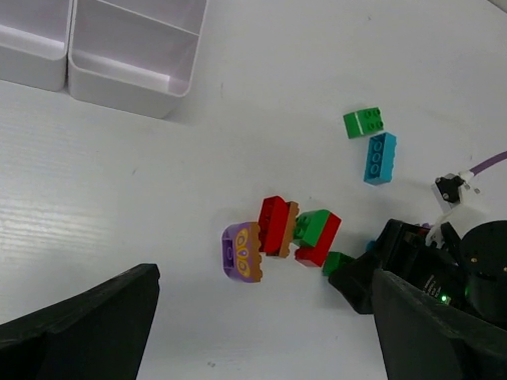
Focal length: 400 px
<question>If this picture were projected onto a screen, which side would the white plastic divided tray seen at (x=134, y=37) be on for the audience in front: left or right?</question>
<answer>left</answer>
<question>In the camera image, does the green brick seen at (x=311, y=222) fail to be on the gripper's right?</question>
<answer>no</answer>
